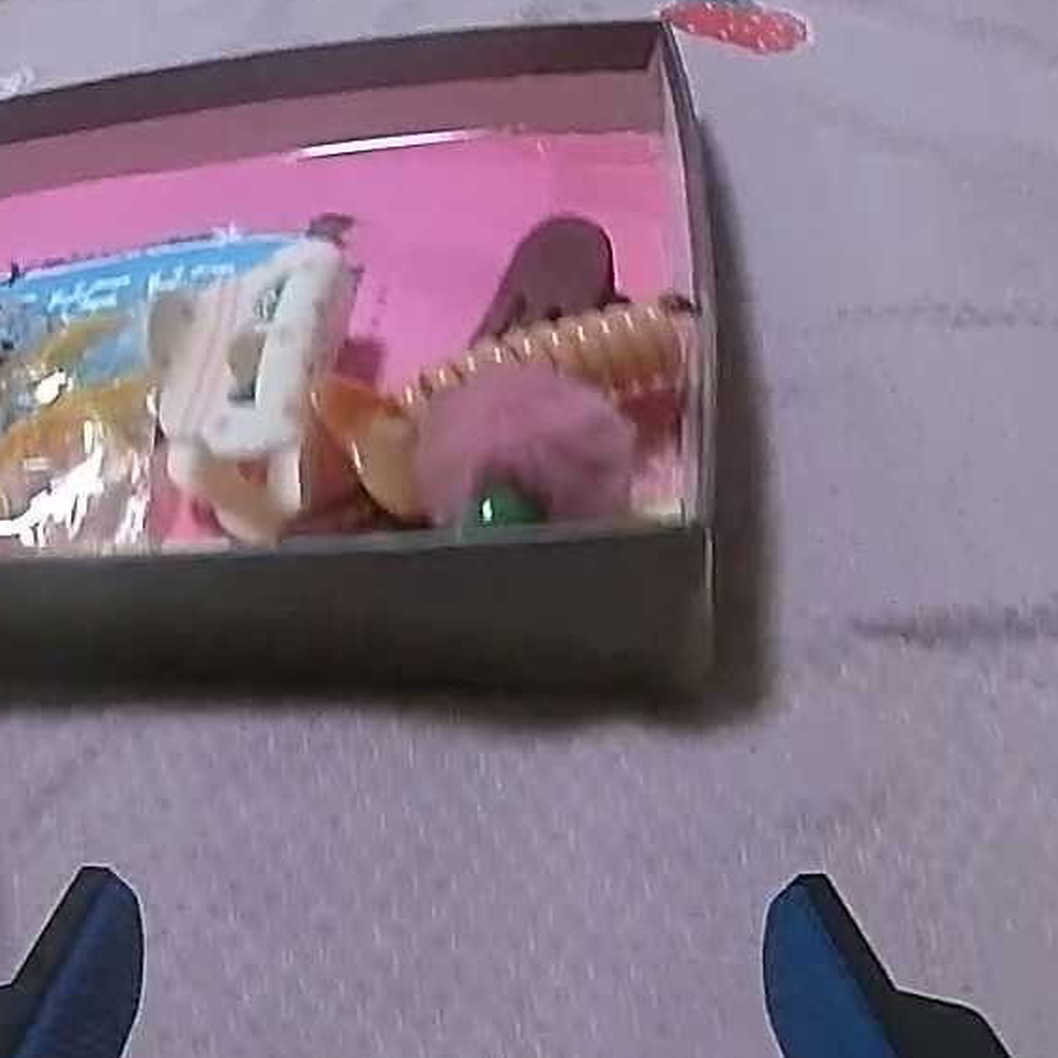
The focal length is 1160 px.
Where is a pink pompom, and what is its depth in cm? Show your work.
Position in the image: (540, 435)
Edges: (419, 447), (636, 440)
Size in pixels = sqrt((636 - 419)^2 + (447 - 440)^2) = 217 px
True size: about 3.8 cm
Depth = focal length * true size / size in pixels = 1160 * 3.8 / 217 = 20.3 cm
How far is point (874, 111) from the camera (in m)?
0.321
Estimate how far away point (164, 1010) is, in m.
0.170
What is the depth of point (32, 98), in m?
0.361
